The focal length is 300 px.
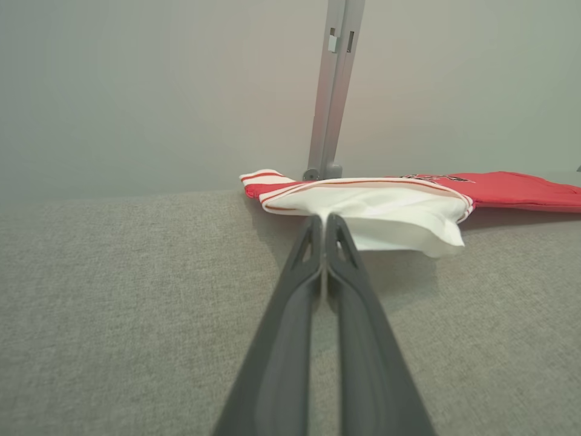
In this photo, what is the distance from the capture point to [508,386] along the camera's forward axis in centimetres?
14.0

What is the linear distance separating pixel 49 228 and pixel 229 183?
388 mm

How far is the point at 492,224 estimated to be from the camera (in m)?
0.265

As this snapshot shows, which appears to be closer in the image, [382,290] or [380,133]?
[382,290]

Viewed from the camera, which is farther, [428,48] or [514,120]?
[514,120]

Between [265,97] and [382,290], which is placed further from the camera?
[265,97]

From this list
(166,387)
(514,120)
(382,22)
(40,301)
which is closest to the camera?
(166,387)

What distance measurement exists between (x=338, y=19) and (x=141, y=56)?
0.319m

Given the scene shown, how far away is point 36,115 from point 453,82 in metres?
0.770

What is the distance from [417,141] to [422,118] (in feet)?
0.180

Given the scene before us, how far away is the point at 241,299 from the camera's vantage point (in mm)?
175

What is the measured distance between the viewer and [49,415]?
0.401 feet

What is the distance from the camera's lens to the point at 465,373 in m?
0.145

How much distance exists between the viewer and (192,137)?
529mm

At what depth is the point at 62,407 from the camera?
0.125 meters

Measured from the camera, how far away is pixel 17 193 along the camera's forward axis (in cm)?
50.2

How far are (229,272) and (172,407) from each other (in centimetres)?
7.9

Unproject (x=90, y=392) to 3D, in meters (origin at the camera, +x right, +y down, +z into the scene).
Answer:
(-0.085, 0.074, 0.131)

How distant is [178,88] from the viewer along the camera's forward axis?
479mm

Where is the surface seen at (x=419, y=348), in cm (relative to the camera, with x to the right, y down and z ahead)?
(6.9, 7.1, 15.5)

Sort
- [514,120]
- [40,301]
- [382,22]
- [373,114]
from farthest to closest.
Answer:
[514,120] → [373,114] → [382,22] → [40,301]

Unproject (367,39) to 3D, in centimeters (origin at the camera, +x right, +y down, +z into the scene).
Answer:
(14.1, -32.9, 52.0)

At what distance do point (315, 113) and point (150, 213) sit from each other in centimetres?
41.1
